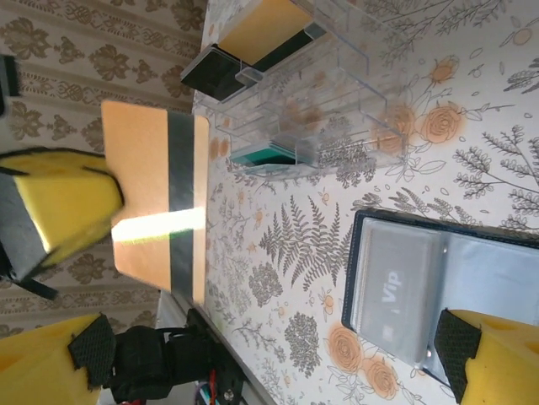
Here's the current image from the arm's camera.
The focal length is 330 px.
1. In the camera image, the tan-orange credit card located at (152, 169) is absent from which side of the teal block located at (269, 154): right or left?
right
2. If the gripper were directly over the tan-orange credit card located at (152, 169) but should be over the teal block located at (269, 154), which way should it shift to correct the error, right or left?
right
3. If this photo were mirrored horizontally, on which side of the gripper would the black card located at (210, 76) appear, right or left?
right
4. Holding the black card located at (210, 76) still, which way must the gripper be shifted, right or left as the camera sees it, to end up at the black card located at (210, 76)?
left
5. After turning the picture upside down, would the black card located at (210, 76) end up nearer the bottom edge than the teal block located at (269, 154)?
yes
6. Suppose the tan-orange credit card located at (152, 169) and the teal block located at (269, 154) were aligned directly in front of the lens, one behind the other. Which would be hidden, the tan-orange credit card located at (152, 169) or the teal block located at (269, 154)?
the teal block
